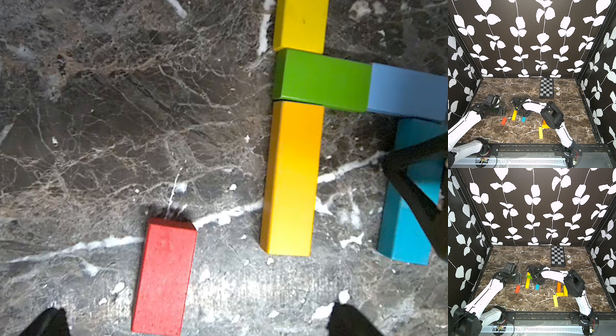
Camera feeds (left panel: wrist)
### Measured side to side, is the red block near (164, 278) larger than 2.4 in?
nope

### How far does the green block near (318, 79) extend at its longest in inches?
2.5 in

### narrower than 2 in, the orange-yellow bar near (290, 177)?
yep

